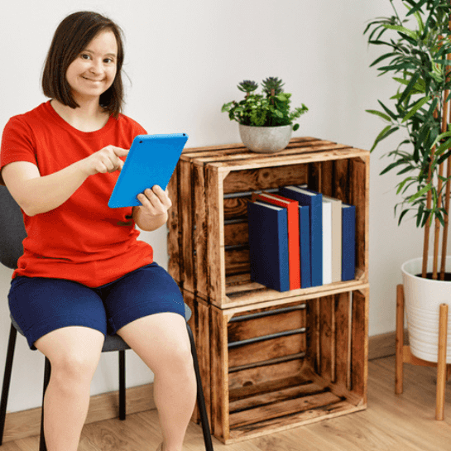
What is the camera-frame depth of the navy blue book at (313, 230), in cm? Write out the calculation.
Edges: (289, 185), (321, 285)
Real span parallel to the image plane ≈ 31.5 cm
Span in pixels = sqrt((321 - 289)^2 + (285 - 185)^2) = 105 px
Focal length ≈ 850 px
Distance = focal length * real span / span in pixels = 850 * 31.5 / 105 = 255.0 cm
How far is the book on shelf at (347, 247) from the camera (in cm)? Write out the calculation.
Edges: (348, 204), (348, 280)
Real span parallel to the image plane ≈ 23.4 cm
Span in pixels = 280 - 204 = 76 px
Distance = focal length * real span / span in pixels = 850 * 23.4 / 76 = 261.7 cm
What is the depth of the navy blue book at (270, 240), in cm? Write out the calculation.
Edges: (267, 203), (270, 288)
Real span parallel to the image plane ≈ 25.7 cm
Span in pixels = sqrt((270 - 267)^2 + (288 - 203)^2) = 85 px
Distance = focal length * real span / span in pixels = 850 * 25.7 / 85 = 257.0 cm
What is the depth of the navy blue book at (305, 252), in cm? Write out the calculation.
Edges: (304, 205), (305, 288)
Real span parallel to the image plane ≈ 25.0 cm
Span in pixels = sqrt((305 - 304)^2 + (288 - 205)^2) = 83 px
Distance = focal length * real span / span in pixels = 850 * 25.0 / 83 = 256.0 cm
